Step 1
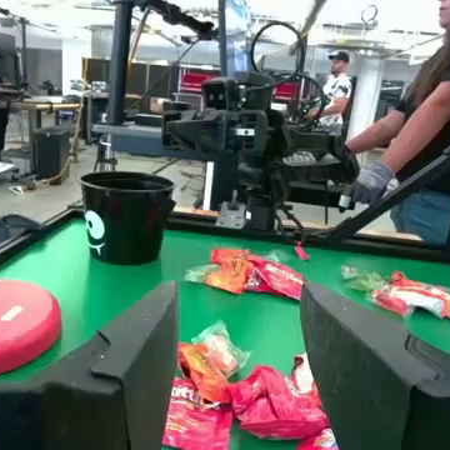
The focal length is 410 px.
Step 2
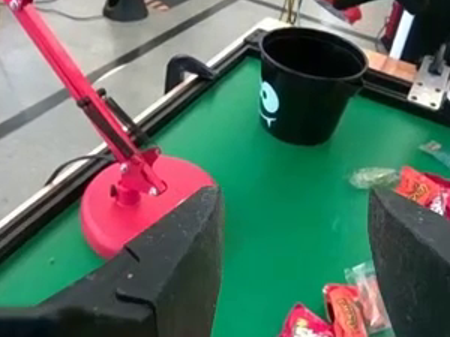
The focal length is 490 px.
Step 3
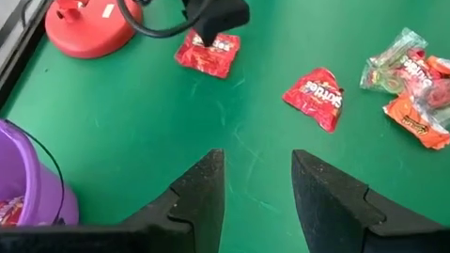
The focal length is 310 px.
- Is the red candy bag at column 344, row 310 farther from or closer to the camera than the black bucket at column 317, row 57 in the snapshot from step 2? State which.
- closer
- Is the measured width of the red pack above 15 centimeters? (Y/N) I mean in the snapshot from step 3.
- N
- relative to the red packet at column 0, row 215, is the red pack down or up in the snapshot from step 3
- up
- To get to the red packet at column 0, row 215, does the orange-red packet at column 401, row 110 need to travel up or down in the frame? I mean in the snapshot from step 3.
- down
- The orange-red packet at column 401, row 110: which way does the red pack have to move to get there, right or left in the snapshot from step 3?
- right
